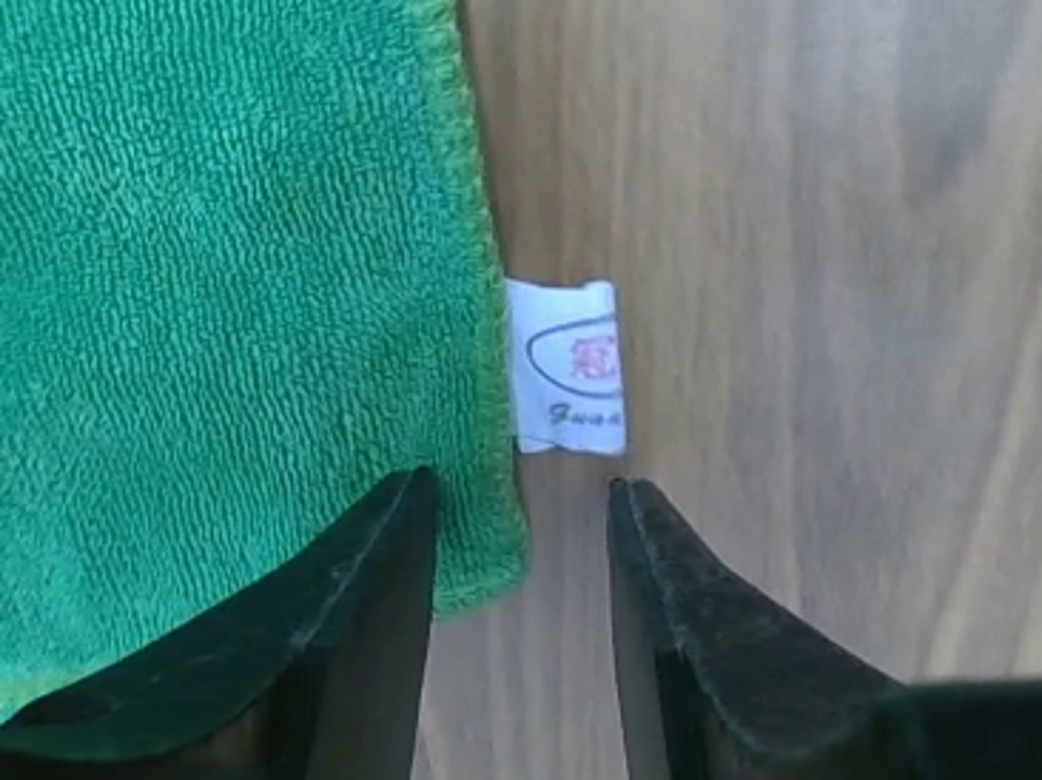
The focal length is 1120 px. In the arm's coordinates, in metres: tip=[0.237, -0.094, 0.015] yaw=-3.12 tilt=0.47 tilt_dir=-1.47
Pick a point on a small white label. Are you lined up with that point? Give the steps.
Small white label: pixel (567, 362)
Where the gripper would land: (522, 476)
Error right in the picture ≈ 0.006 m
Error up in the picture ≈ 0.017 m
Picture right, in the arm's axes = (cos(yaw), sin(yaw)) = (cos(-3.12), sin(-3.12)) = (-1.000, -0.022)
Picture up, in the arm's axes = (-sin(yaw), cos(yaw)) = (0.022, -1.000)
Move = error right * picture right + error up * picture up = 0.006 * (-1.000, -0.022) + 0.017 * (0.022, -1.000) = (-0.006, -0.017) m
Target = tip + move = (0.237, -0.094) + (-0.006, -0.017) = (0.231, -0.111) m
Distance to move = sqrt((-0.006)^2 + (-0.017)^2) = 0.018 m
Lined up (within 0.02 m)? 0.018 < 0.02, so yes
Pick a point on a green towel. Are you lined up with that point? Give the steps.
Green towel: pixel (15, 157)
Where the gripper would land: (522, 476)
Error right in the picture ≈ -0.061 m
Error up in the picture ≈ 0.044 m
Picture right, in the arm's axes = (cos(yaw), sin(yaw)) = (cos(-3.12), sin(-3.12)) = (-1.000, -0.022)
Picture up, in the arm's axes = (-sin(yaw), cos(yaw)) = (0.022, -1.000)
Move = error right * picture right + error up * picture up = -0.061 * (-1.000, -0.022) + 0.044 * (0.022, -1.000) = (0.062, -0.043) m
Target = tip + move = (0.237, -0.094) + (0.062, -0.043) = (0.299, -0.137) m
Distance to move = sqrt(0.062^2 + (-0.043)^2) = 0.075 m
Lined up (within 0.02 m)? 0.075 >= 0.02, so no
